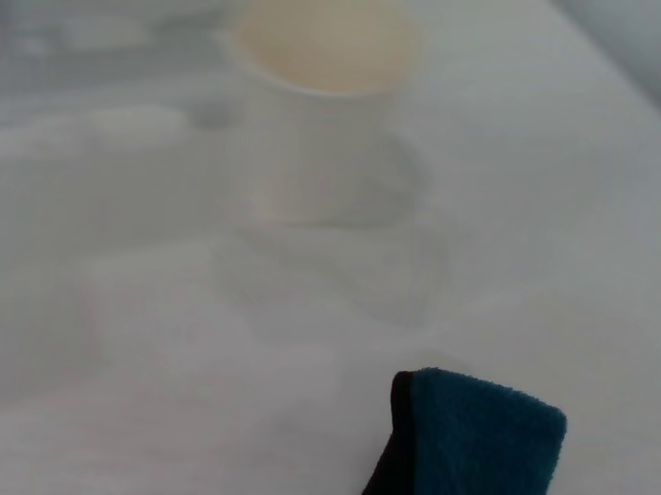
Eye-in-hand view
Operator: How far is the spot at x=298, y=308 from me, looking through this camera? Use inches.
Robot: Depth: 9.5 in.
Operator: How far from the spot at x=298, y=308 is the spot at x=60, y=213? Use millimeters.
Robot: 101 mm
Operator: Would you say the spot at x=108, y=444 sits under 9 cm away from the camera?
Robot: no
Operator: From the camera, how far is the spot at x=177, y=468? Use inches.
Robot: That's 7.8 in.
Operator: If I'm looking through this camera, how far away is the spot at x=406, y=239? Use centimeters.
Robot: The camera is 26.9 cm from the spot at x=406, y=239.
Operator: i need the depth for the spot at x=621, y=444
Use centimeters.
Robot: It's about 22.8 cm away.
